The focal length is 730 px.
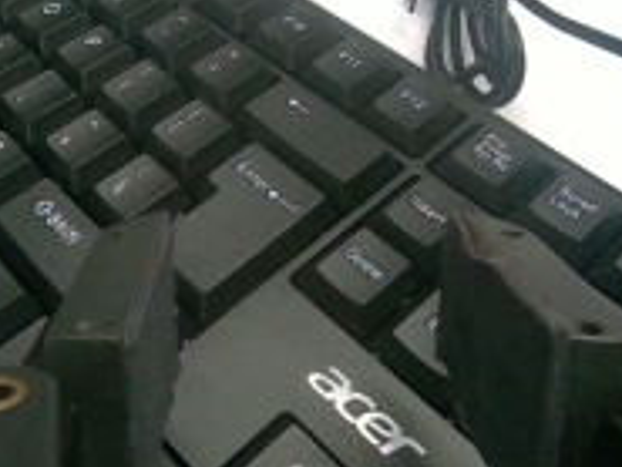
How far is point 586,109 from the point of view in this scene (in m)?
0.202

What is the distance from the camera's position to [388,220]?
0.476 feet

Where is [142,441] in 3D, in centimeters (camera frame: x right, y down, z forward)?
(-1.8, 2.2, 7.5)

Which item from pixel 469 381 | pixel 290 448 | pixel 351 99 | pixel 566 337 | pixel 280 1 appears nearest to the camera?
pixel 566 337

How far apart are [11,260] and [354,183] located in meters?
0.071

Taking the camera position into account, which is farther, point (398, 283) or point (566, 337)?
point (398, 283)

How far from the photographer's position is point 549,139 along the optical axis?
7.65 inches

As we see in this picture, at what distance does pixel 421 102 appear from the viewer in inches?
6.50

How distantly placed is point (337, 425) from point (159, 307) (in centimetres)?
5.2

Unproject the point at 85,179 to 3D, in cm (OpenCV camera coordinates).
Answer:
(-4.8, -1.1, 15.2)

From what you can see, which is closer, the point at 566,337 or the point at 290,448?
the point at 566,337

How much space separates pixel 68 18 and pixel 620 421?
0.158m

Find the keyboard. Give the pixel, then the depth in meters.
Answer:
(38, 31), 0.177 meters

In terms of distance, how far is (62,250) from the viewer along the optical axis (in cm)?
13.9

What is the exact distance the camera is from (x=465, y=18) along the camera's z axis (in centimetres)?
21.5

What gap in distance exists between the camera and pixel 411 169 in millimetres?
158

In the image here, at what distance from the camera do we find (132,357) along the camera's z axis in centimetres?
7.1

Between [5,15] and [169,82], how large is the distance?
0.180 feet
